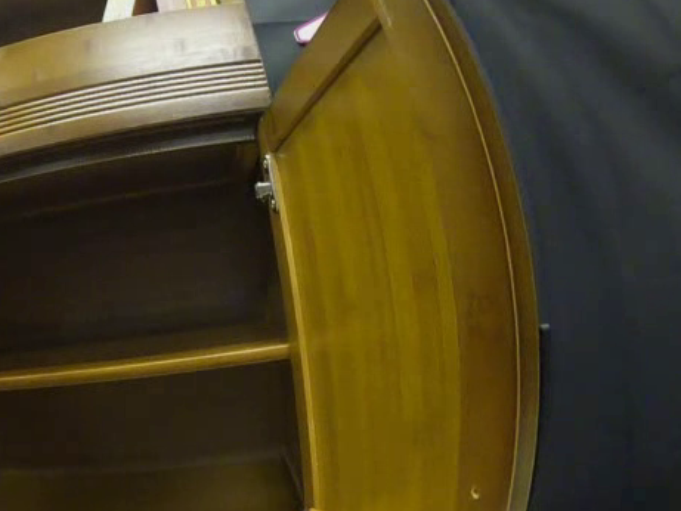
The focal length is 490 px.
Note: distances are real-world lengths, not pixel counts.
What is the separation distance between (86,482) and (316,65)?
0.81 meters

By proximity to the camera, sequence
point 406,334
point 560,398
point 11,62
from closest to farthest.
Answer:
point 406,334 → point 11,62 → point 560,398

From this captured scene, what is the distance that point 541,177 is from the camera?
109.8 centimetres

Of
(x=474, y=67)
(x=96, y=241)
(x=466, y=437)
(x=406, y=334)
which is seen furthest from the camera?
(x=96, y=241)

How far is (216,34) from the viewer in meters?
0.41

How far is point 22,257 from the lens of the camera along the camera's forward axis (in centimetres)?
69.8

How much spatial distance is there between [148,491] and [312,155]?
25.77 inches

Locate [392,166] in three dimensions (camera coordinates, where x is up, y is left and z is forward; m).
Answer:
(0.045, -0.025, 0.213)

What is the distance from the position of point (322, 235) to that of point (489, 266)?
0.17m

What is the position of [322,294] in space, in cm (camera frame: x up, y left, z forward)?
(-3.1, 1.2, 32.9)

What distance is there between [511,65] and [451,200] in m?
1.17

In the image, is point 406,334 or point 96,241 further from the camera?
point 96,241

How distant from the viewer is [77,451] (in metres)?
0.69

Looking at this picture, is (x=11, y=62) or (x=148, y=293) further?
(x=148, y=293)

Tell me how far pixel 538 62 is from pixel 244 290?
3.242ft

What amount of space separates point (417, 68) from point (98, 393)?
2.598ft

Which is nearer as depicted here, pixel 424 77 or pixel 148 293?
pixel 424 77

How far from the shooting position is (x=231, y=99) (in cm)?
39.8

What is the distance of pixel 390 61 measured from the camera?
0.19m

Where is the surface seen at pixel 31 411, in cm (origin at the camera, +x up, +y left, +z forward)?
(-32.3, 54.3, 67.7)

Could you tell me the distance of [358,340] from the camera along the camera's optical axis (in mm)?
279

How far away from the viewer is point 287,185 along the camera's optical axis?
37.3 cm

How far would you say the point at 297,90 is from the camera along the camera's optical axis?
0.30 meters
